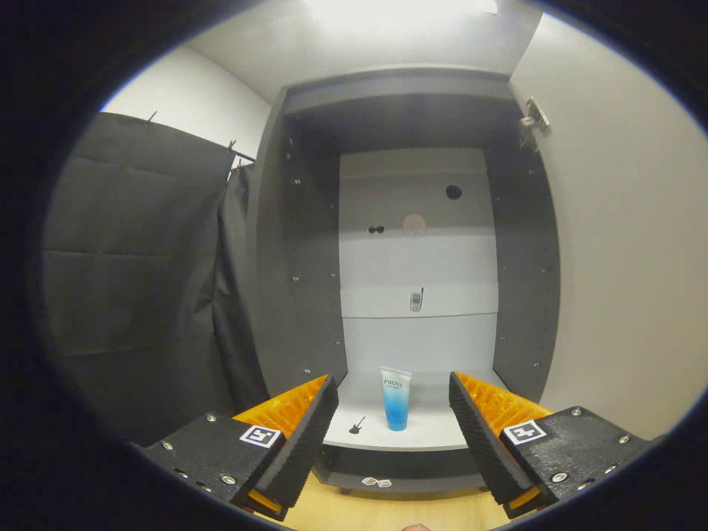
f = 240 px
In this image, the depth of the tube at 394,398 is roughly 28.7 cm.
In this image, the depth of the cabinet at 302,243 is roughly 36.2 cm.
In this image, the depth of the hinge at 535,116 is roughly 17.8 cm.
